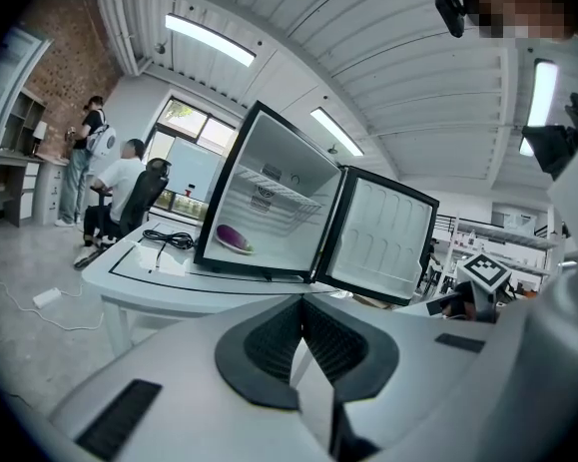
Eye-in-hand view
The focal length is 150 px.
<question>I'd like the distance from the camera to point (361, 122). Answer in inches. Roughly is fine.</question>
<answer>About 71 inches from the camera.</answer>
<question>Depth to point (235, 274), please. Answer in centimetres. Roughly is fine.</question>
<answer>Maybe 45 centimetres.</answer>
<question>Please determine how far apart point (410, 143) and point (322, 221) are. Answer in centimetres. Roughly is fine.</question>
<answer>That's roughly 275 centimetres.</answer>
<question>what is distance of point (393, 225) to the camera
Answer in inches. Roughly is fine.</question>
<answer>It's about 20 inches away.</answer>
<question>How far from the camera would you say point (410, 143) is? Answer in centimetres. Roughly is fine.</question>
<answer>187 centimetres or so.</answer>
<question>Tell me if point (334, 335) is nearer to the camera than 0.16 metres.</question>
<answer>yep</answer>
